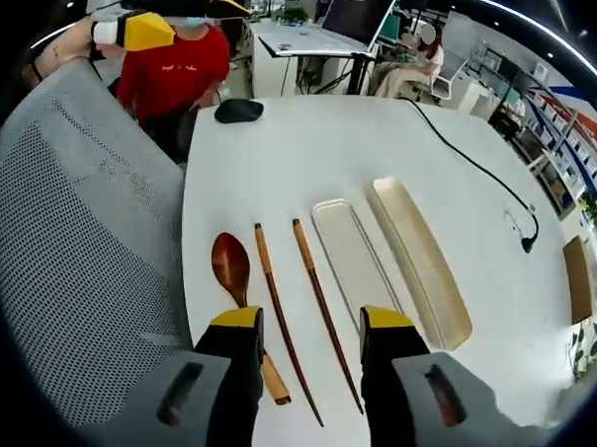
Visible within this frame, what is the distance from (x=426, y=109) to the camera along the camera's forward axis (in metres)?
0.502

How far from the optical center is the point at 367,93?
1807 mm

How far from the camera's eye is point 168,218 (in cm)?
23.9

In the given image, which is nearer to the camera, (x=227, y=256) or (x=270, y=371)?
(x=270, y=371)

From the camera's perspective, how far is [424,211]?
0.896ft

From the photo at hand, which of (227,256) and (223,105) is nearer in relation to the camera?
(227,256)

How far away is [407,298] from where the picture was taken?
204 millimetres

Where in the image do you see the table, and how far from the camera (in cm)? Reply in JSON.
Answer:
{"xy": [306, 163], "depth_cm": 30.7}

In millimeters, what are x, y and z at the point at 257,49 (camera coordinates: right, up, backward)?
(-412, 1635, -1445)

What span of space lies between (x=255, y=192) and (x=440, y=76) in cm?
241.8

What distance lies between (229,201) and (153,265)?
0.418 feet

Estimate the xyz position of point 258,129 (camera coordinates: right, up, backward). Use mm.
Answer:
(-75, 171, -352)

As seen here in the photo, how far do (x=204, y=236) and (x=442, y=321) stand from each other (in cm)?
29.9

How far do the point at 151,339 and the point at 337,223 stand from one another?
249mm

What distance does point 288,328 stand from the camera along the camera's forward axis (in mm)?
186

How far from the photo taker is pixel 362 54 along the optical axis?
0.391 meters

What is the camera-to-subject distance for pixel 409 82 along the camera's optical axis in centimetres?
162.1

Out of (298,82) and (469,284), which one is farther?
(298,82)
